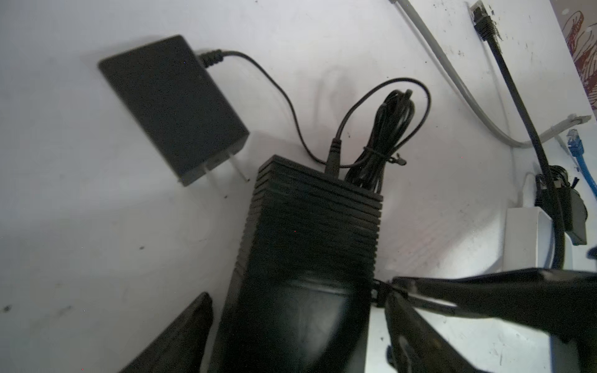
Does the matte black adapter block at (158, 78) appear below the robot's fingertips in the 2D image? No.
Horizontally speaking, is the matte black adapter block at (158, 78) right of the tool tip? No.
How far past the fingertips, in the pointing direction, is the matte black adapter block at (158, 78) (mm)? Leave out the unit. 32
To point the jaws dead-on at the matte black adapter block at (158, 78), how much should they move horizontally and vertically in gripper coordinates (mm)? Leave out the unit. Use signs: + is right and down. -54, -85
